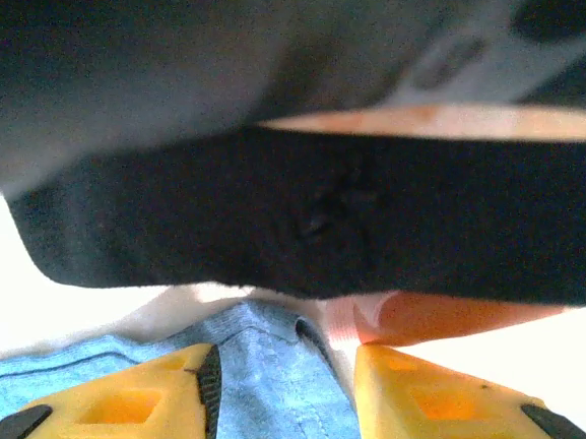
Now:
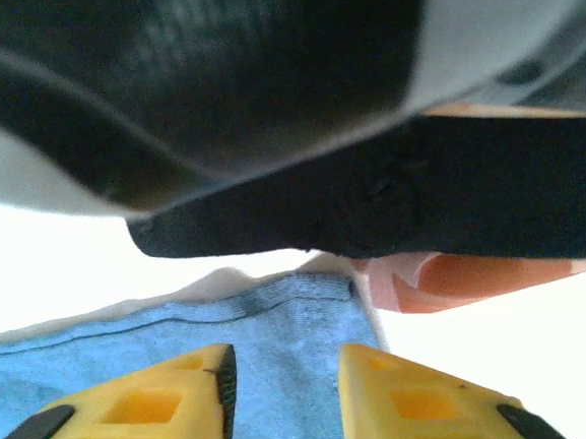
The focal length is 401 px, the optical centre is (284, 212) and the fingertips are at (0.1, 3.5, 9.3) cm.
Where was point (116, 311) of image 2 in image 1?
[42, 347]
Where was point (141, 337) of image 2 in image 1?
[79, 374]
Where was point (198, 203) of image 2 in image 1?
[101, 233]
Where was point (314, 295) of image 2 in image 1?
[266, 328]
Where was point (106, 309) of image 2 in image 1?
[28, 347]
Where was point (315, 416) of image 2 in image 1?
out of view
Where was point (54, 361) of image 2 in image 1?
out of view
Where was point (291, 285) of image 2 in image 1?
[243, 313]
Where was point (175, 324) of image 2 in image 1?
[116, 359]
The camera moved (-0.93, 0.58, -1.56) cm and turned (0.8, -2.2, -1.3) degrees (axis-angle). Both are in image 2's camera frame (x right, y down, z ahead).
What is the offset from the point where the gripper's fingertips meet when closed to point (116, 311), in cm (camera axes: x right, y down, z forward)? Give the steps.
Match in image 1: (42, 347)
Lens distortion: small
With the camera's turn undone = (42, 347) rotated by (-0.8, 2.2, 1.3) degrees = (59, 345)
Shift in x = 59 − 116 = -57 px
Pixels from centre = 59 − 284 = -225 px
Depth = (focal length × move right − pixels from centre × move ahead) / shift = (401 × (-0.93) − (-225) × (-1.56)) / (-57) = (-372.93 − 351) / (-57) = -723.93 / (-57) = 12.7 cm
Right of the camera = (x − centre x) × depth / focal length = (116 − 284) × 12.7 / 401 = -5.3 cm
Down from the camera = (y − centre y) × depth / focal length = (311 − 212) × 12.7 / 401 = 3.1 cm
From the fingertips = (right, down, depth) − fingertips = (-5.3, 3.1, 12.7) − (0.1, 3.5, 9.3) = (-5.4, -0.4, 3.4) cm
Would the fingertips close on that exact spot? no
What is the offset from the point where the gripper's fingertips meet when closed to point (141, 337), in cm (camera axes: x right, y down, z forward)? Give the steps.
Match in image 1: (79, 374)
Lens distortion: small
With the camera's turn undone = (79, 374) rotated by (-0.8, 2.2, 1.3) degrees = (93, 373)
Shift in x = 93 − 141 = -48 px
Pixels from centre = 93 − 284 = -191 px
Depth = (focal length × move right − pixels from centre × move ahead) / shift = (401 × (-0.93) − (-191) × (-1.56)) / (-48) = (-372.93 − 297.96) / (-48) = -670.89 / (-48) = 14.0 cm
Right of the camera = (x − centre x) × depth / focal length = (141 − 284) × 14.0 / 401 = -5.0 cm
Down from the camera = (y − centre y) × depth / focal length = (337 − 212) × 14.0 / 401 = 4.4 cm
From the fingertips = (right, down, depth) − fingertips = (-5.0, 4.4, 14.0) − (0.1, 3.5, 9.3) = (-5.1, 0.9, 4.7) cm
Would the fingertips close on that exact spot? no
